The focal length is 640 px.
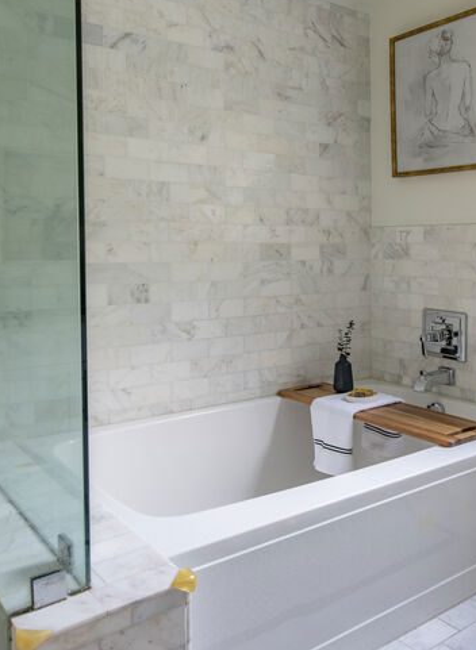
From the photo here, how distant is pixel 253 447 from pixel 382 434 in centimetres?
66

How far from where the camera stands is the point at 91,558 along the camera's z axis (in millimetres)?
1673

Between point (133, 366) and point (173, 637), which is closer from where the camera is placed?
point (173, 637)

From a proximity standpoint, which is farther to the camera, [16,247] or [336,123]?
[336,123]

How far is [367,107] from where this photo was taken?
346cm

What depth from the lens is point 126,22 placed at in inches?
104

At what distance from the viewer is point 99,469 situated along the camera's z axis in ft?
8.76

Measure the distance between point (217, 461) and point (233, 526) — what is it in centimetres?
118

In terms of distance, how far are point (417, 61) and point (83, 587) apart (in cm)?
282

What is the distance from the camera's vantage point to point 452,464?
7.47 ft

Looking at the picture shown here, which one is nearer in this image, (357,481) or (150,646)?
(150,646)

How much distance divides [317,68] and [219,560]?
2.50 meters

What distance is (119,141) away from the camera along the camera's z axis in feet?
8.75

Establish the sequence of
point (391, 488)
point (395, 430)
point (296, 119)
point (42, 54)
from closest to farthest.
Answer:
point (42, 54), point (391, 488), point (395, 430), point (296, 119)

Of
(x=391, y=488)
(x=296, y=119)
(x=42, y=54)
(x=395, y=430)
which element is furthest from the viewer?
(x=296, y=119)

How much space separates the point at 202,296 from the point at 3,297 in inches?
50.3

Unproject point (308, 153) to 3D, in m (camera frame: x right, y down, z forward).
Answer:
(0.37, -0.90, 3.25)

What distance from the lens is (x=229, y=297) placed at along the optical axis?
3048mm

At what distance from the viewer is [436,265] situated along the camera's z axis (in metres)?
3.17

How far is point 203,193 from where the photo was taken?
115 inches

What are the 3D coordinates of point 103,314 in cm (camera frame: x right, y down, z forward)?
(-56, -5, 270)

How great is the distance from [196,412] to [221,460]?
0.26m

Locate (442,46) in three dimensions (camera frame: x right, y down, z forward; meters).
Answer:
(1.00, -1.36, 2.96)
